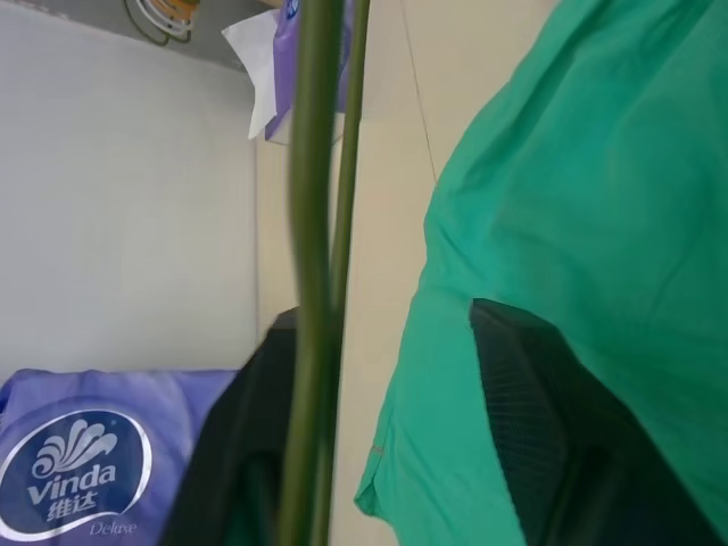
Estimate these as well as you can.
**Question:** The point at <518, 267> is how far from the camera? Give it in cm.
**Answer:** The depth is 18.9cm.

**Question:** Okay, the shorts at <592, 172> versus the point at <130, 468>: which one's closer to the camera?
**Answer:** The shorts at <592, 172> is nearer the lens.

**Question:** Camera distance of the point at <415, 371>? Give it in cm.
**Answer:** Approximately 25.8cm.

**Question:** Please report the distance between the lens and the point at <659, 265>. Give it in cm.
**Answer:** Maybe 13.2cm.

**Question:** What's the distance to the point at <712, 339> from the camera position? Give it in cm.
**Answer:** About 11.8cm from the camera.

